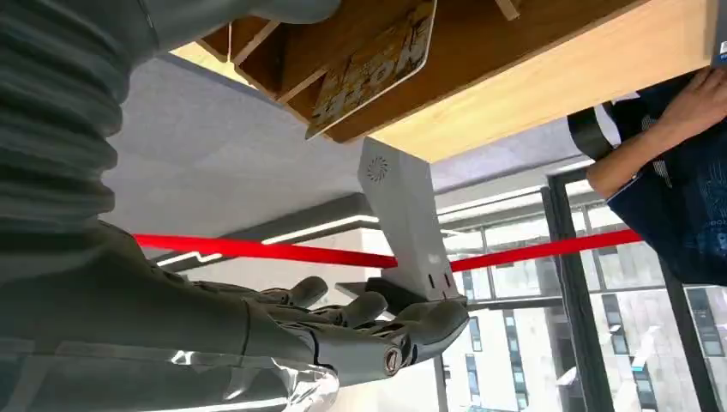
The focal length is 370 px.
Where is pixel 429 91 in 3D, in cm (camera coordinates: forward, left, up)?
(14.8, -2.6, 4.7)

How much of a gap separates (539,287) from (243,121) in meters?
3.056

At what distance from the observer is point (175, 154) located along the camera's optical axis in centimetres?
222.3

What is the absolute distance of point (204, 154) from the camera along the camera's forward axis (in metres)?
2.262

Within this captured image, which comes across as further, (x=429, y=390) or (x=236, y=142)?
(x=429, y=390)

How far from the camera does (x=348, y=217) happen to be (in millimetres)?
3339

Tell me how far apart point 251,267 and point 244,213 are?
0.796 metres

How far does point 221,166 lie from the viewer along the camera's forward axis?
247.1 centimetres

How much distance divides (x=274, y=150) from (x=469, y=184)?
1.855 m

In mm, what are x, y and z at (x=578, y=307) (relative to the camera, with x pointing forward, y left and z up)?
(2876, -1671, -774)

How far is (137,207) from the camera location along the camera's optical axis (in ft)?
9.891

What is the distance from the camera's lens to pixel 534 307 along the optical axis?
3469 mm

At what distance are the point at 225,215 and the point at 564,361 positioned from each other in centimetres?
341.2

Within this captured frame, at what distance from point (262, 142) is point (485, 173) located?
187.6 cm

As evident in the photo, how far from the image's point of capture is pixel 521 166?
9.912ft

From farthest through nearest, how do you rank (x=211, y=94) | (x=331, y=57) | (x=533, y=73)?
(x=211, y=94) > (x=533, y=73) > (x=331, y=57)

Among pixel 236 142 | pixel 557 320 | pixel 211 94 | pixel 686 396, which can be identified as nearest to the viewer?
pixel 211 94

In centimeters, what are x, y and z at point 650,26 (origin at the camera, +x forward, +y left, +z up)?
(33.1, -25.8, 16.5)

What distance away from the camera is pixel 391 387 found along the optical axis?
3.149 metres

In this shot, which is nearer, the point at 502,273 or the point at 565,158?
the point at 565,158

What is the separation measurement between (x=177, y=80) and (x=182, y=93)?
0.098 metres

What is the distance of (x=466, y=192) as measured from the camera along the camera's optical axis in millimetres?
3403

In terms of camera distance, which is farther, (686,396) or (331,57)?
(686,396)
